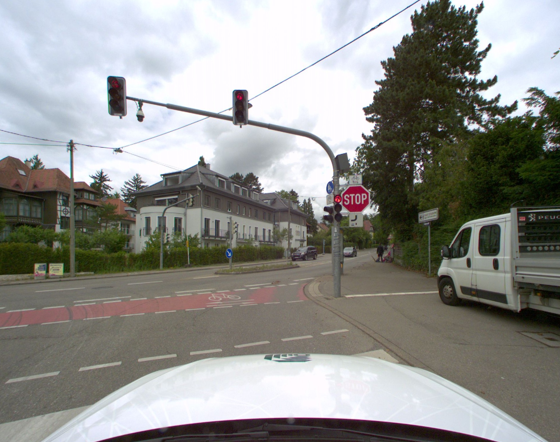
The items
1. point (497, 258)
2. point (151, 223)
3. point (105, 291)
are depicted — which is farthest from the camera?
point (151, 223)

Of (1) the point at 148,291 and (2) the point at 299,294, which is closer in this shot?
(2) the point at 299,294

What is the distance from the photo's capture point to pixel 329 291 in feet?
31.9

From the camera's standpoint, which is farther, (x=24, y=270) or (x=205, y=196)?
(x=205, y=196)

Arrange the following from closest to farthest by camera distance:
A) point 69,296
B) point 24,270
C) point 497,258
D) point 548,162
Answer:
point 497,258, point 548,162, point 69,296, point 24,270

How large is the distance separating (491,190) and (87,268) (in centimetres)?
2623

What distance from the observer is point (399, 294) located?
8.67 meters

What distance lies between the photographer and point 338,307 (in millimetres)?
7010

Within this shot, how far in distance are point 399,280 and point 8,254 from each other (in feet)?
83.9

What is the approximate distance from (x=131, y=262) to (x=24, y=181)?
3557cm

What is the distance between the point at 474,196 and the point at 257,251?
2751cm

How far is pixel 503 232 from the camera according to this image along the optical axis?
5337mm

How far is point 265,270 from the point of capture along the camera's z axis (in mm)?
18508

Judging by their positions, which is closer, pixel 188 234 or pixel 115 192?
pixel 188 234

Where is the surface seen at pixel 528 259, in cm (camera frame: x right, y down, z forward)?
(419, 64, 466)

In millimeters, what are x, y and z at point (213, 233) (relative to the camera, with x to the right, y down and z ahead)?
(-8977, 1767, 37997)

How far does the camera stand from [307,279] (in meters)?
13.6

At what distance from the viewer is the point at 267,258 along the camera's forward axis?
121 ft

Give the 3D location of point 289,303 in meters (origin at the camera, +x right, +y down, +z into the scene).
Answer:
(0.25, 2.31, 7.74)

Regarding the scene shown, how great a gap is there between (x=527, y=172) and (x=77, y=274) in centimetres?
2678

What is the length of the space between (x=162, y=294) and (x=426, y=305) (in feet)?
27.1

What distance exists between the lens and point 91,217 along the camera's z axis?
41829 mm

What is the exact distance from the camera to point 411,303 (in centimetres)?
741
